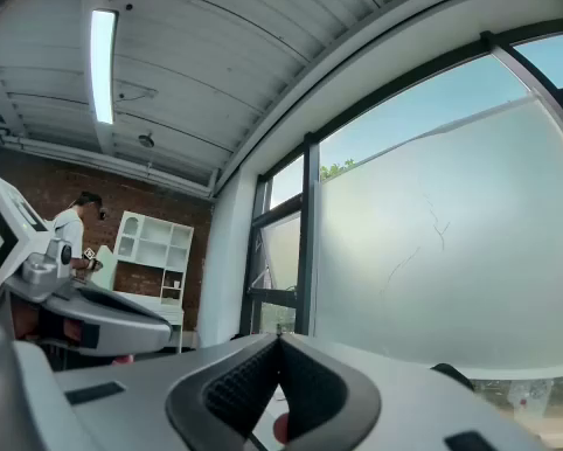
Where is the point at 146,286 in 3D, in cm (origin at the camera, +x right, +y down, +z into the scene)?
(-192.0, 81.1, 204.1)

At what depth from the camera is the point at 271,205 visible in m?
2.092

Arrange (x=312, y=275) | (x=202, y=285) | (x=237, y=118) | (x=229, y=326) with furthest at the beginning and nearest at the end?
1. (x=202, y=285)
2. (x=237, y=118)
3. (x=229, y=326)
4. (x=312, y=275)

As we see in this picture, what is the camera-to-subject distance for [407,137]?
35.27 inches

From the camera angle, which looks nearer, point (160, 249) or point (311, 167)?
point (311, 167)

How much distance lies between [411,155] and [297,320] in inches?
48.72

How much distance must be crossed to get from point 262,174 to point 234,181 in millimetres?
379

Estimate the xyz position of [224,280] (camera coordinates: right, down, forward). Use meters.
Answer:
(-0.593, 0.566, 1.719)

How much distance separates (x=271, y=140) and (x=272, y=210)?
0.714 meters

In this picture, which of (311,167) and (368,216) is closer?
(368,216)

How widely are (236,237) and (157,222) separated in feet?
4.050

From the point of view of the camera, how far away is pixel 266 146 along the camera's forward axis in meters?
1.815

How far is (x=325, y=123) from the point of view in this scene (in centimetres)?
149.0

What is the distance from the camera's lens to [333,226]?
1201 millimetres

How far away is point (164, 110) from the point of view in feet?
5.339

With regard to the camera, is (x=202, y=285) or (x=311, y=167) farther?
(x=202, y=285)

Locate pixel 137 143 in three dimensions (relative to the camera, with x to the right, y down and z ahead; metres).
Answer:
(-1.988, -1.209, 1.994)

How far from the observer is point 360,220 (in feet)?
3.402

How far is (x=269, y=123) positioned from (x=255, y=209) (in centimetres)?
96.9

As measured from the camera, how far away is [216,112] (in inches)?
68.53

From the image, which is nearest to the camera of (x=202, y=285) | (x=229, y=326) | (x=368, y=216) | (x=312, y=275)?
(x=368, y=216)

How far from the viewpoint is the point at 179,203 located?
8.671ft

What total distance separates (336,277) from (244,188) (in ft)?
5.113
